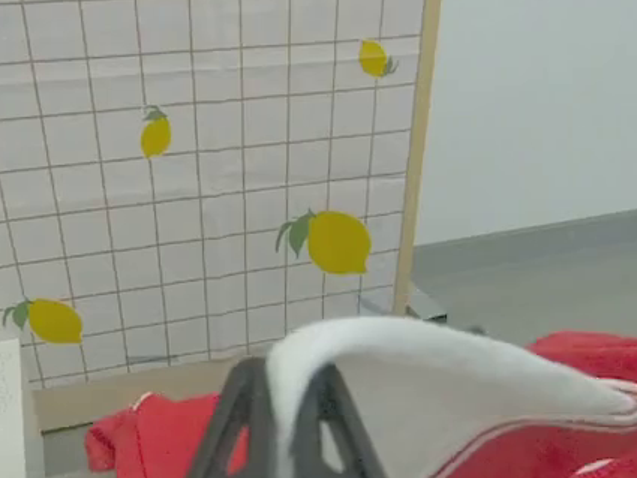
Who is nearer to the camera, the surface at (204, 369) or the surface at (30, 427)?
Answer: the surface at (30, 427)
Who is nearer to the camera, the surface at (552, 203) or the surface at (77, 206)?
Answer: the surface at (77, 206)
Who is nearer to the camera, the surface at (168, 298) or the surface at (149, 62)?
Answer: the surface at (149, 62)
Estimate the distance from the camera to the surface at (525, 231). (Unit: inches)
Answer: 47.9 inches
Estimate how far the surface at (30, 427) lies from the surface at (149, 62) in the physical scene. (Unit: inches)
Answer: 14.6 inches
